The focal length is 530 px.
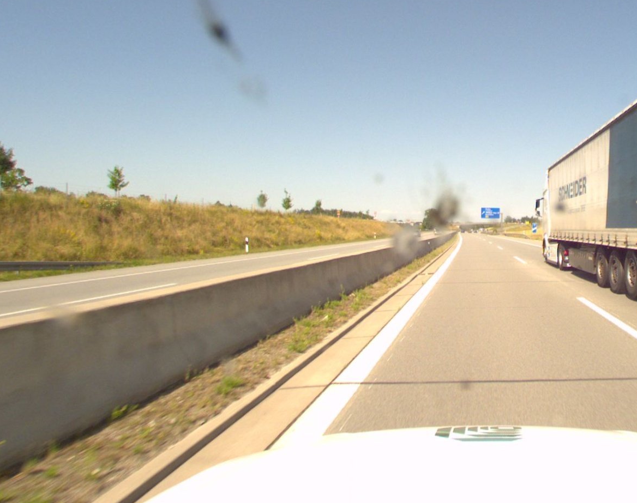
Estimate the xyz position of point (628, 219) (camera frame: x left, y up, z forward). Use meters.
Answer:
(-6.26, 0.62, 9.53)

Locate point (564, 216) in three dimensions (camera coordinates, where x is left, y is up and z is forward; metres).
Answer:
(-8.38, 1.14, 16.64)

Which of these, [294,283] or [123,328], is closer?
[123,328]

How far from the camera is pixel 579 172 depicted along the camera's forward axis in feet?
45.9

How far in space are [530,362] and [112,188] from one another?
47122 millimetres

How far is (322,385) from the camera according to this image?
5717 mm

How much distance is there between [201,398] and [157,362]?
58 cm

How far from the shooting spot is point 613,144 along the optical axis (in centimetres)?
1055

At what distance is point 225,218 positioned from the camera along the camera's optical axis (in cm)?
5153

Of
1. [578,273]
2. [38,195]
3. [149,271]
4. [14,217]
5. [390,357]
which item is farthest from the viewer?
[38,195]

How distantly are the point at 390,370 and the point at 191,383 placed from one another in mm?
1936

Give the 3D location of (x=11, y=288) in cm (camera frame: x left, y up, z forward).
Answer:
(768, -91, 1707)

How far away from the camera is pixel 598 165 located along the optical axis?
11.9 metres

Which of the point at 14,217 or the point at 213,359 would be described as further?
the point at 14,217

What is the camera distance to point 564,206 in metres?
16.5

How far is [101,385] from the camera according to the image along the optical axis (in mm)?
4953

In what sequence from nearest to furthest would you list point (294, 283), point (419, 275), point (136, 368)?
point (136, 368) → point (294, 283) → point (419, 275)

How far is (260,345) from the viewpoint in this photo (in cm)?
733

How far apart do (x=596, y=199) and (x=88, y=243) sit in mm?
25212

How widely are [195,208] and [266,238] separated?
7.17m

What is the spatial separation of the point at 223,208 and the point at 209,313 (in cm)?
5024

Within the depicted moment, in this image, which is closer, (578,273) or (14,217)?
(578,273)

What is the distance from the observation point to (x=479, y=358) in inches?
238
